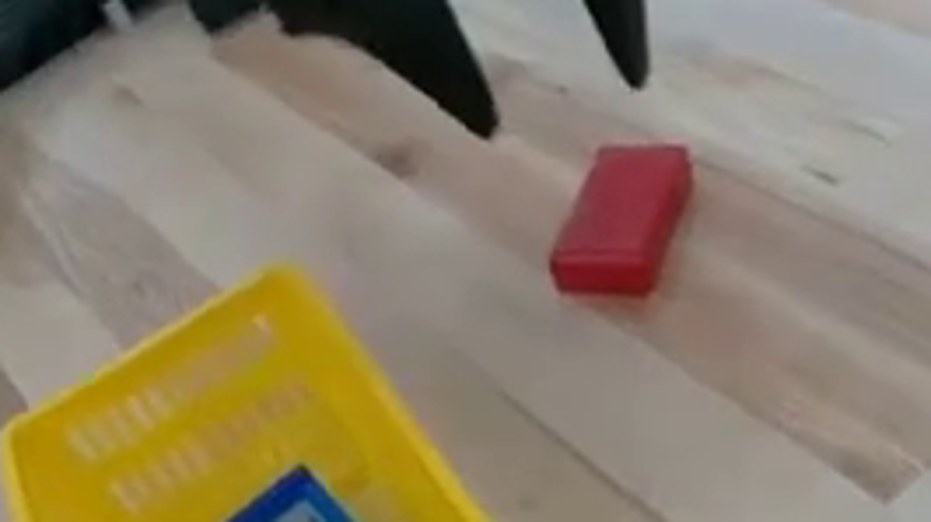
(1) If the image were mistakenly rotated a full 360 degrees, which side of centre would the red charger block seen at (x=614, y=243) land on, right or left?
Solution: right
(2) If the yellow tray seen at (x=246, y=397) were nudged toward the picture's centre line, which way would it travel, right or left?
Solution: right
